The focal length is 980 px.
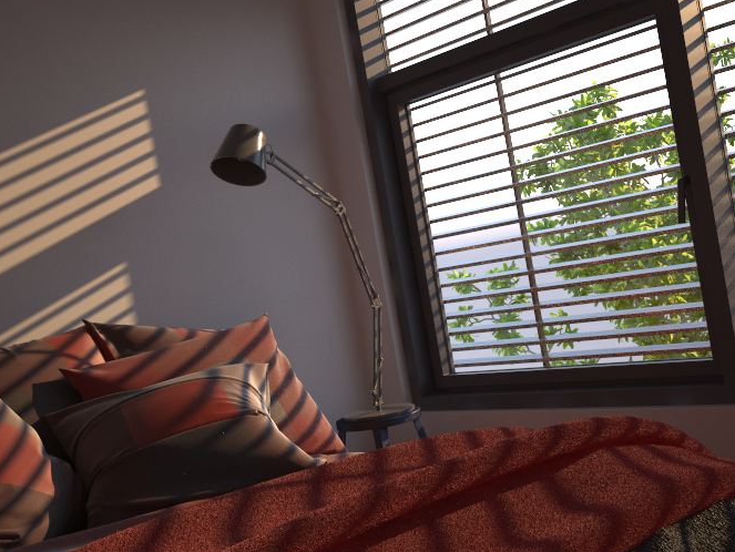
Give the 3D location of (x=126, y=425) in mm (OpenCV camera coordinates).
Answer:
(-637, 396, 2629)

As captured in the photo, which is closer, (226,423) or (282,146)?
(226,423)

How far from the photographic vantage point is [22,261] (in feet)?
11.1

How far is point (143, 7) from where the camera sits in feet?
12.5

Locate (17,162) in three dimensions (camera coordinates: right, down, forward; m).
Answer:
(-1.20, -0.39, 3.41)

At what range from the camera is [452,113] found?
159 inches

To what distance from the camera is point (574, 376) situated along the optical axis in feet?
12.1

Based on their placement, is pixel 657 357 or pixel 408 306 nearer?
pixel 657 357

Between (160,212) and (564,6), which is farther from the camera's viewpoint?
(160,212)

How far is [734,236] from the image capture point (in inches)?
125

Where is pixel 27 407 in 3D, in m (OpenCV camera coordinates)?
(-0.99, 0.38, 2.90)

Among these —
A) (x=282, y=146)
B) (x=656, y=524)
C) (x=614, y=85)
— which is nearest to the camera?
(x=656, y=524)

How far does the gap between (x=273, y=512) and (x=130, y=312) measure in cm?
189

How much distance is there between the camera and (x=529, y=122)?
376 cm

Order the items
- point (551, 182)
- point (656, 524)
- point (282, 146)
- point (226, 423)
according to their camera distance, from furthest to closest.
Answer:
1. point (282, 146)
2. point (551, 182)
3. point (226, 423)
4. point (656, 524)

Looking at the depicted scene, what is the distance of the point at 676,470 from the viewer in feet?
6.59

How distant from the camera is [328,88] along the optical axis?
432 centimetres

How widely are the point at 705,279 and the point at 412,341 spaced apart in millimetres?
1373

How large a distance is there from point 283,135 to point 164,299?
0.92m

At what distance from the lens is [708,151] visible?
3.13 meters

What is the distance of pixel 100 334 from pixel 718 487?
2.10 m

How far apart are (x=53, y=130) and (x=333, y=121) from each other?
4.15ft

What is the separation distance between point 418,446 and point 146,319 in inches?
67.6
